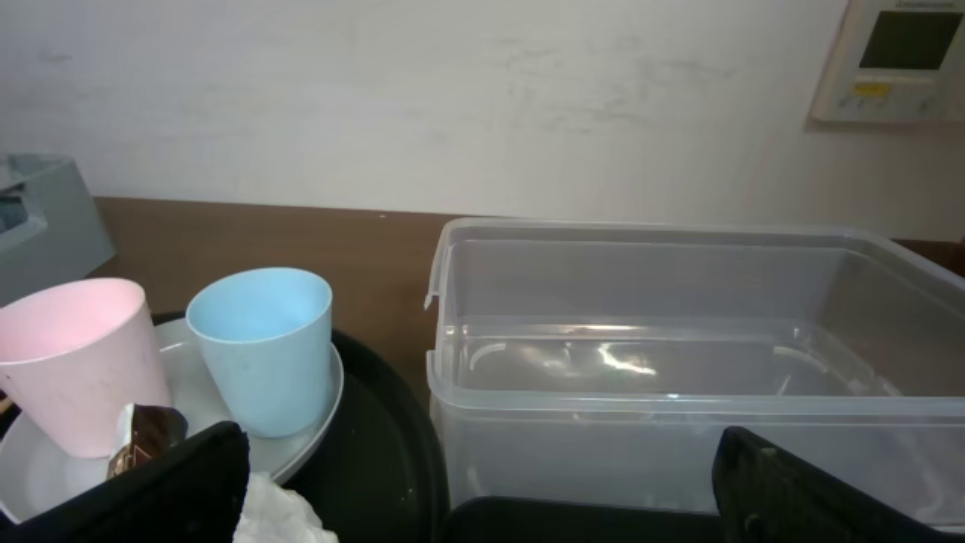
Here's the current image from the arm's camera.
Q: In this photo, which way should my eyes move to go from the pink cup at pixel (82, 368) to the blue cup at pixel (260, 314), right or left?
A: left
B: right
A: B
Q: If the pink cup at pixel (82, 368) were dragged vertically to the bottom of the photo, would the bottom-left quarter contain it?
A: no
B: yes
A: B
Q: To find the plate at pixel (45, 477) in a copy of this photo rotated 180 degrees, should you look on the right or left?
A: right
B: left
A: A
